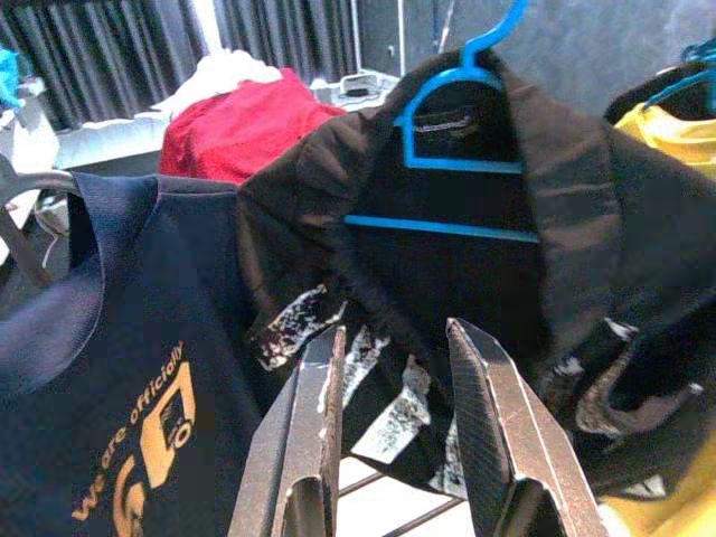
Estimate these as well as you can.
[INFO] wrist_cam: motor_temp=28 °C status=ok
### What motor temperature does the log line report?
The log line reports a motor temperature of 28 °C.

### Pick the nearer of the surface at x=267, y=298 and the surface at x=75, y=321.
The surface at x=75, y=321

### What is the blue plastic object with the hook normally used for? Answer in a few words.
Hanging up clothes

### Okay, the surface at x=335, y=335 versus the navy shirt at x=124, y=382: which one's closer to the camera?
The surface at x=335, y=335

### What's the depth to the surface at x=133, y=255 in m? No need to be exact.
About 0.27 m

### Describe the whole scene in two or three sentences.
Several garments are in front of the camera, including a dark one with a black and white pattern and a navy one with gold lettering. Two gripper fingers reach in from the bottom of the view. Behind them are a red cloth, some yellow fabric, and a grey wall with dark curtains.

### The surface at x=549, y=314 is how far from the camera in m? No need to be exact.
About 0.29 m

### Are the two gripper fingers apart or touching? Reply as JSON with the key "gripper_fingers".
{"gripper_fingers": "apart"}

